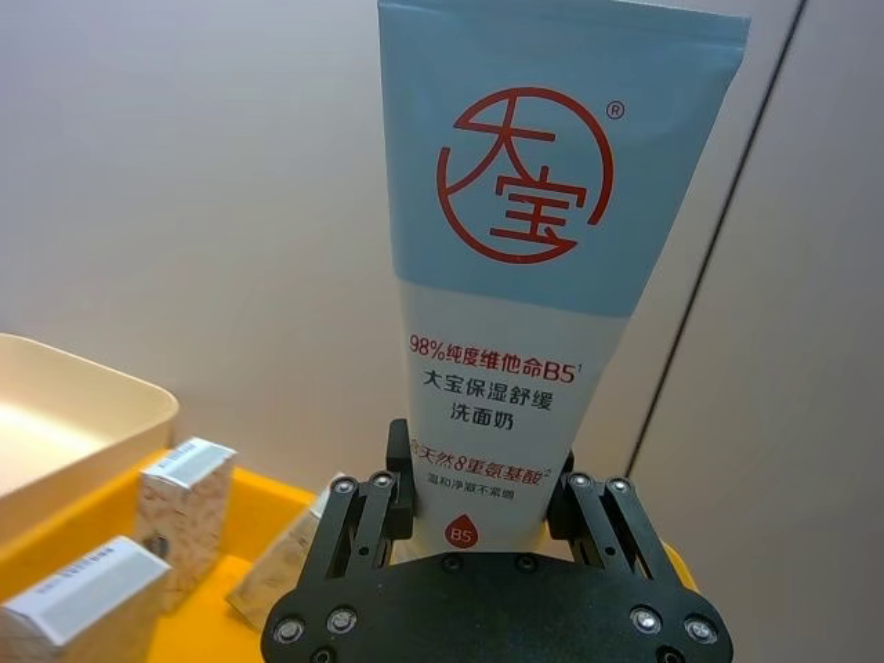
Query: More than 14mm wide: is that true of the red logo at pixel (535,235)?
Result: Yes.
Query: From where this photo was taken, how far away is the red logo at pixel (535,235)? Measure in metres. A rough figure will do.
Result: It's 0.10m away.
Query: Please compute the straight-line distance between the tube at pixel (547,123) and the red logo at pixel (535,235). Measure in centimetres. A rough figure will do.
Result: Best guess: 2cm.
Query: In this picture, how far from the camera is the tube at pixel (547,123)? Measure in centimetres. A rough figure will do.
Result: 9cm from the camera.
